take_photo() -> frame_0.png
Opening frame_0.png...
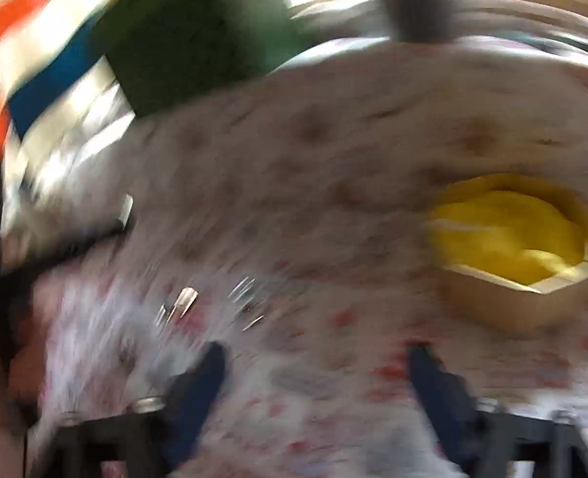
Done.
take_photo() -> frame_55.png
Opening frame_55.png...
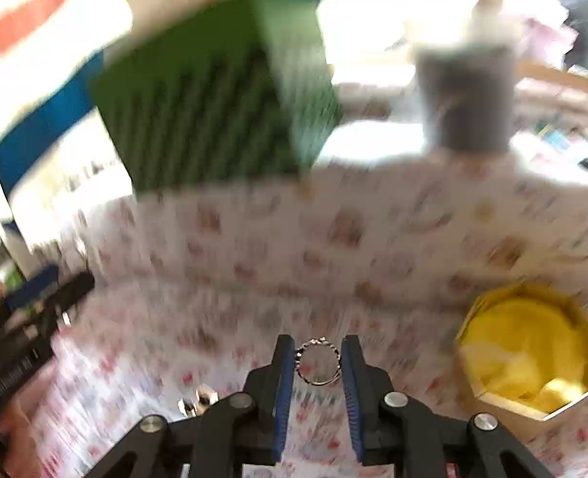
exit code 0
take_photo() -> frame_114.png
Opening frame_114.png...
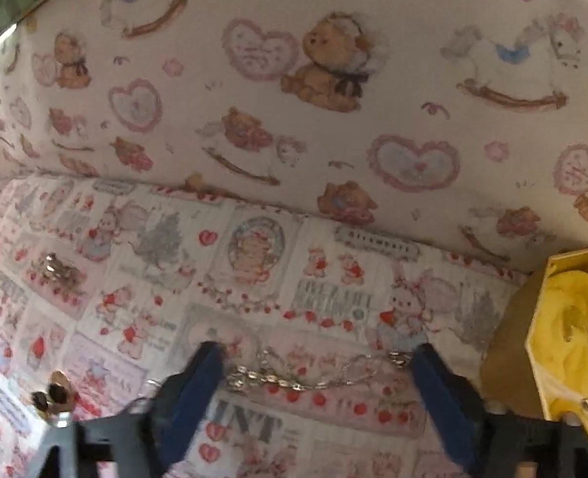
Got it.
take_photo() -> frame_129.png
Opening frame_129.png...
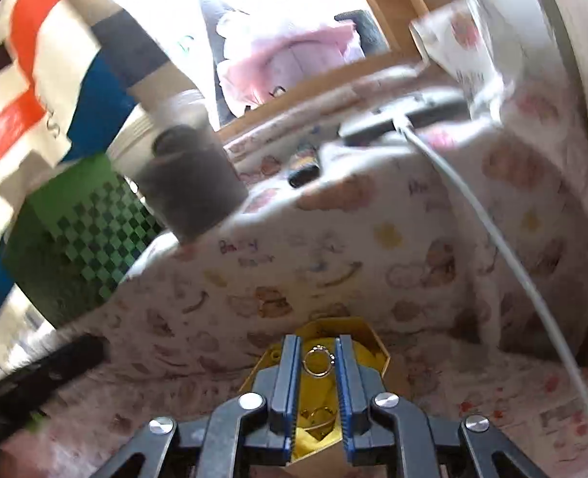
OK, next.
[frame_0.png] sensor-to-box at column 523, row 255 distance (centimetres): 12
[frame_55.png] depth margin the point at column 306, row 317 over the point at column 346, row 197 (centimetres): 7
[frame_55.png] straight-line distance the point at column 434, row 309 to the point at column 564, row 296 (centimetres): 12
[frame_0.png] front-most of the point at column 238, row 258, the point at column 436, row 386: point at column 436, row 386
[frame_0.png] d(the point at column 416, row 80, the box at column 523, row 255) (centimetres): 13
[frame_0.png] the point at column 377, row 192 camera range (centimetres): 25
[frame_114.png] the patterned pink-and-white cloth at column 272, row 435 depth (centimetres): 10
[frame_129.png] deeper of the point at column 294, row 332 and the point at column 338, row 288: point at column 294, row 332
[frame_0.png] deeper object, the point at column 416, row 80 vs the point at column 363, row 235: point at column 363, row 235
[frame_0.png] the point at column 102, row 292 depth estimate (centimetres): 30
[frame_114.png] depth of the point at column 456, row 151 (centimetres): 9
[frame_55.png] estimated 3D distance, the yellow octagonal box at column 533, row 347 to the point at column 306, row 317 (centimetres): 21
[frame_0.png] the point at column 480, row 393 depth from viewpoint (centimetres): 12
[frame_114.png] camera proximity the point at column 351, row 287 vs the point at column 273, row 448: point at column 273, row 448
